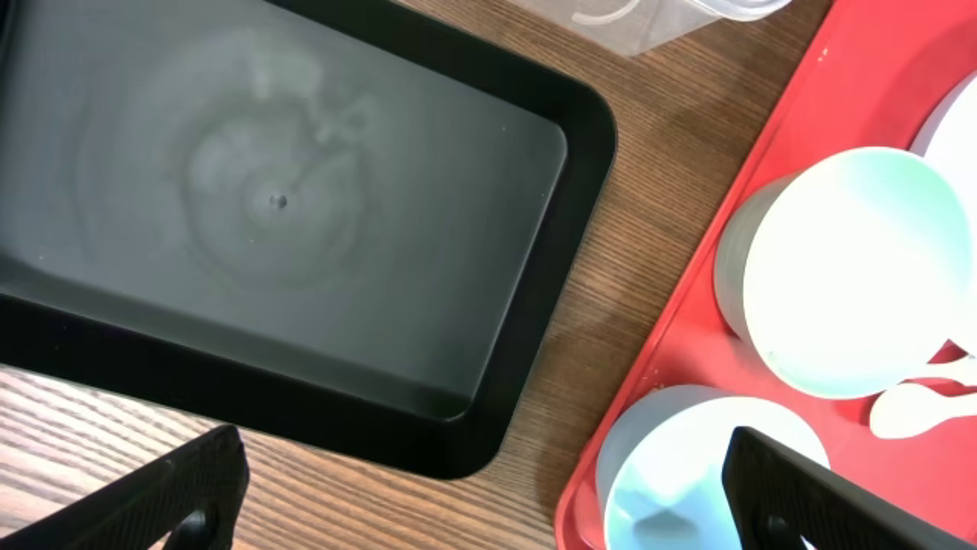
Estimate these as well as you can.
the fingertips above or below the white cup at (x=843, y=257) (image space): below
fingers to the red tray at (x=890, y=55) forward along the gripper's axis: 21.8 cm
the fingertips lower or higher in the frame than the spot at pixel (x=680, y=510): higher
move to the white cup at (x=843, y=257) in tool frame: right 19.7 cm / down 3.9 cm / forward 18.0 cm
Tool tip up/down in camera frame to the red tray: up
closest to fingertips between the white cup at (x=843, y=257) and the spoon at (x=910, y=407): the white cup
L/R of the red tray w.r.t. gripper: right
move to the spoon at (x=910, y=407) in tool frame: right 25.2 cm / down 12.7 cm / forward 15.8 cm
